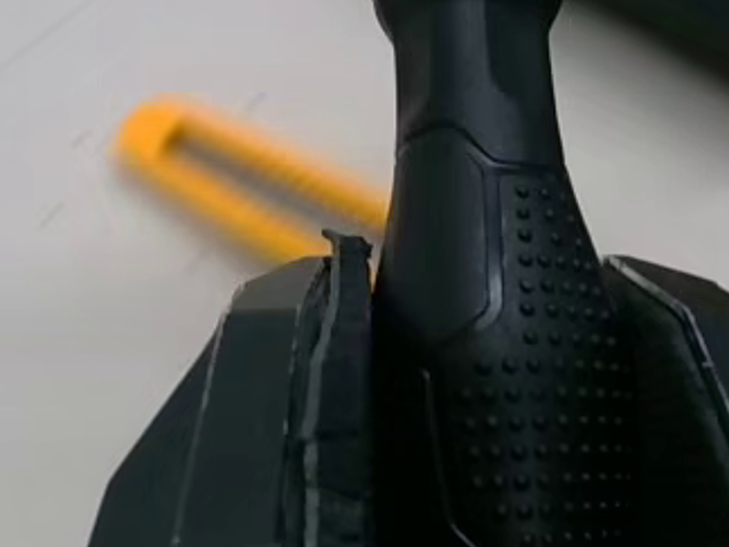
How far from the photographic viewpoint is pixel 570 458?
7.2cm

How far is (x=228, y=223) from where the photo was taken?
0.265 meters

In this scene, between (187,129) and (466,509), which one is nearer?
(466,509)

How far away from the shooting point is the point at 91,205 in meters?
0.294

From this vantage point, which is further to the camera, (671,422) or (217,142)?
(217,142)

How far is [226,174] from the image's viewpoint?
0.912ft

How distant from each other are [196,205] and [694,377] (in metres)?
0.222

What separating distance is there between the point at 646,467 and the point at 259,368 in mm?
34

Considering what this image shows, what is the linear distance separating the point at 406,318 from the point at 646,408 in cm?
2.3

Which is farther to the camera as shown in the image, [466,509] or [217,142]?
[217,142]

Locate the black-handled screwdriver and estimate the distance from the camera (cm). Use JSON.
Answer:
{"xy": [487, 365], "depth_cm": 7.4}

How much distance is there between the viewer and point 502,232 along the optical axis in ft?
0.270

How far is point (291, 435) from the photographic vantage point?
6.2 cm

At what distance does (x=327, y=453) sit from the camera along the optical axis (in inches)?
2.39

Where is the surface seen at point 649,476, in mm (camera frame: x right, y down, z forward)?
(24, 17, 72)

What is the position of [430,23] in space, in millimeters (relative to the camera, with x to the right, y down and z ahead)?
(7, -27, 98)

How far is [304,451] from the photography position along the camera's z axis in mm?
61
